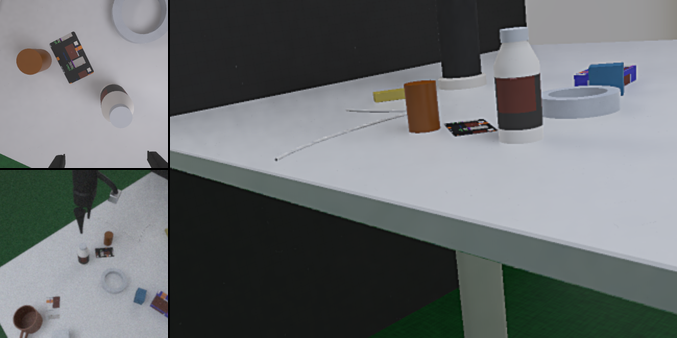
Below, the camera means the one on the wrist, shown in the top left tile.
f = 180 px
Prompt: closer one? the bottle at pixel (116, 105) / pixel (132, 99)
Response: The bottle at pixel (116, 105)

Prompt: What is the distance between pixel (114, 167) and pixel (60, 73), measured point to point? No need to be exact.
Response: 231 millimetres

Prompt: For pixel (60, 73) and the cylinder at pixel (33, 60), whose distance to the camera is larger?
Response: Pixel (60, 73)

Prompt: At what distance from the camera does the card at pixel (71, 57) appear? No need to be exact.
Response: 341 millimetres

Prompt: which one is more distant pixel (125, 96) or pixel (140, 60)
Response: Pixel (140, 60)

Prompt: Quick one: depth of pixel (114, 167)? No need to be exact.
Response: 378 millimetres

